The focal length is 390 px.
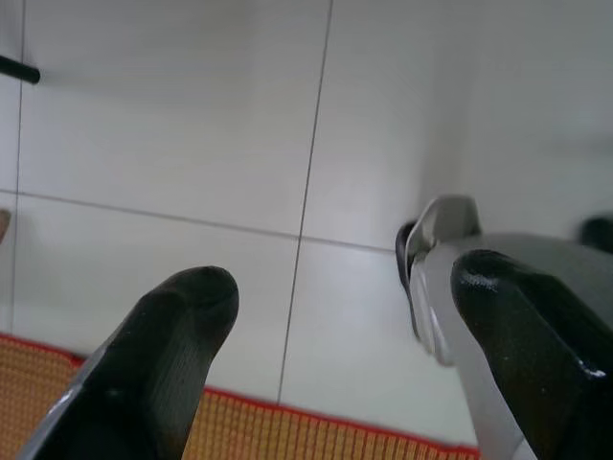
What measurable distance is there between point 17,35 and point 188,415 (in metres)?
0.824

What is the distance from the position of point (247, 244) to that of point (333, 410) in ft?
0.961

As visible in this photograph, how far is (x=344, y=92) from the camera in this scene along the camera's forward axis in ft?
1.827

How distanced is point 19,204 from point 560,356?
2.669 ft

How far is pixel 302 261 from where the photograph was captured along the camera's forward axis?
597mm

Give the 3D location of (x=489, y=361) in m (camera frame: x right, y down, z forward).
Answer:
(0.042, 0.031, 0.091)

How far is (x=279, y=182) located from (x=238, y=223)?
90 mm

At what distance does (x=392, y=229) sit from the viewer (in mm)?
573

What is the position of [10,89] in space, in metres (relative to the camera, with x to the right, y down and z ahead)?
(-0.511, -0.238, 0.658)

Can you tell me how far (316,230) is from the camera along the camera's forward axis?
58.7 centimetres

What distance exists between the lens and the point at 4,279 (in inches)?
26.54

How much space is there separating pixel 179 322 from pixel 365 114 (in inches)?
20.84

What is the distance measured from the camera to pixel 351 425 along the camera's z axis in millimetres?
611

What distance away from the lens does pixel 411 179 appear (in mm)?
563

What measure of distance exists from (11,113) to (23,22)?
0.151m

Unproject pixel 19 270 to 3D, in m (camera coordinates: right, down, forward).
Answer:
(-0.504, 0.071, 0.669)

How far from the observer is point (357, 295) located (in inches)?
23.40

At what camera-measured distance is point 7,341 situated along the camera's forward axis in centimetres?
66.9
